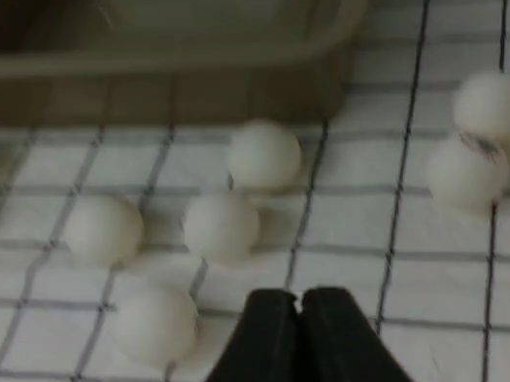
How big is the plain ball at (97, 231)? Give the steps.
Real size ~ 4.4 cm
Endpoints: (65, 231), (142, 231)
Apparent size = 142 - 65 = 77 px
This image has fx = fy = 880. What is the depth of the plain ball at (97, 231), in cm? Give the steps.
Distance = focal length * real size / apparent size = 880 * 4.4 / 77 = 50.3 cm
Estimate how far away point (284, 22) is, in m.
0.613
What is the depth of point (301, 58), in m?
0.442
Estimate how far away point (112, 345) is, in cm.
46.2
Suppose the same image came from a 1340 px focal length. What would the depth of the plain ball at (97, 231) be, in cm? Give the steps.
Distance = focal length * real size / apparent size = 1340 * 4.4 / 77 = 76.6 cm
